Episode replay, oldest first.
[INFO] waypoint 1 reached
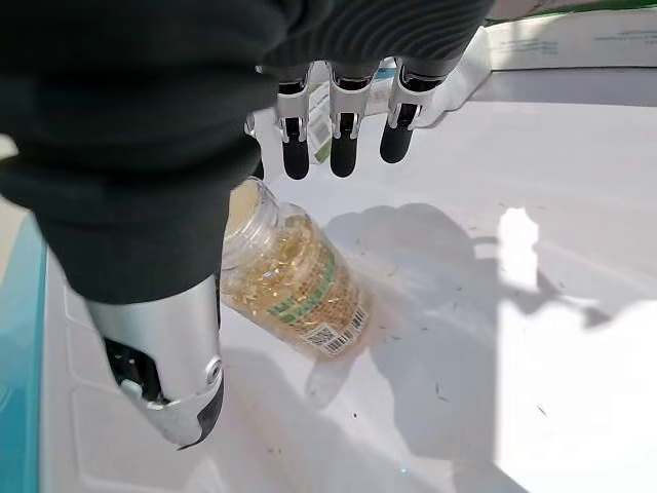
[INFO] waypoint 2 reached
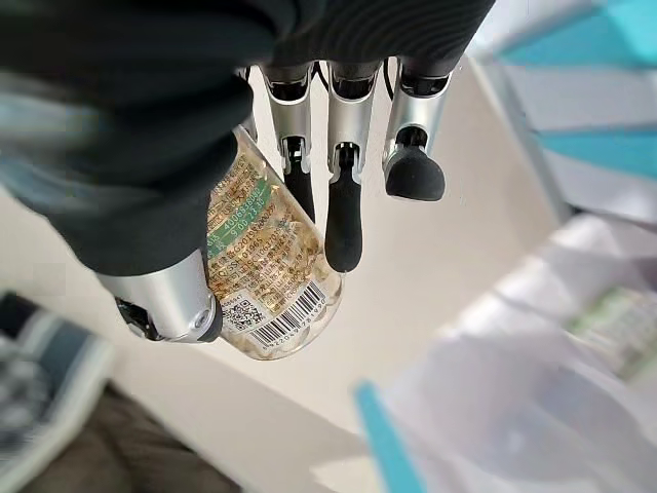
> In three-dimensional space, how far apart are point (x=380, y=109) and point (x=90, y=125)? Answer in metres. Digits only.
0.514
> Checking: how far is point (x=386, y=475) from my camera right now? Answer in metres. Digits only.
0.208
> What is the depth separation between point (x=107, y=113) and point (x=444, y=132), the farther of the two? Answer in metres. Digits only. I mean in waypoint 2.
0.481
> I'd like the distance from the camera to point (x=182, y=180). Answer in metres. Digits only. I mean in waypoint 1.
0.053
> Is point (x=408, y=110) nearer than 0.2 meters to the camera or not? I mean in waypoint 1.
Yes.
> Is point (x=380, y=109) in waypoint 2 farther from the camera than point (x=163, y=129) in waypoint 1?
Yes.
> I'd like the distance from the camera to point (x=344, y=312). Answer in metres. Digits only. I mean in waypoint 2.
0.592
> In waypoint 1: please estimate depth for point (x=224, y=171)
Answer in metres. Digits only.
0.057
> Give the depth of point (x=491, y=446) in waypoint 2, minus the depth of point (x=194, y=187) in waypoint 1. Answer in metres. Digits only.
0.224
